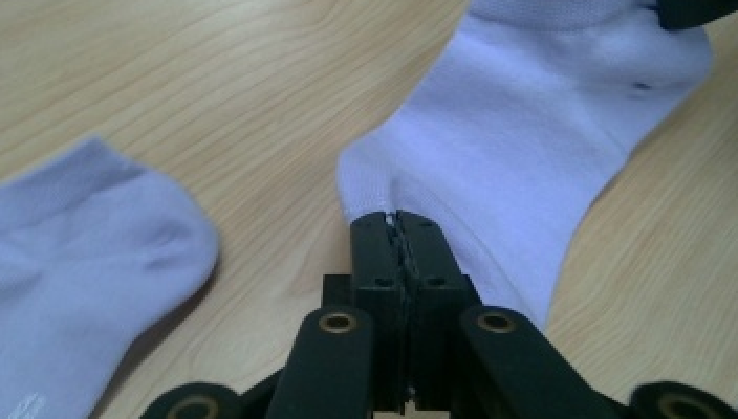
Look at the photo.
**Question:** Give me the range from the camera to the surface at 650,281. (in centimetres)
**Answer:** Its depth is about 17.4 centimetres.

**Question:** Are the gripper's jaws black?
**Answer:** Yes, the gripper's jaws are black.

**Question:** How far from the camera would you say the held sock at 531,130 is (centimetres)?
**Answer:** About 18.8 centimetres from the camera.

**Question:** What is the direct line distance between the surface at 678,332 and the held sock at 531,130 (centimetres)?
**Answer:** The distance is about 9.0 centimetres.

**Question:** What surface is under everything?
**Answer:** A light wood-grain surface

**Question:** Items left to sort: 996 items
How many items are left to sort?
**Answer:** 996 items

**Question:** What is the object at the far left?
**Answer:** It is a pale lavender sock.

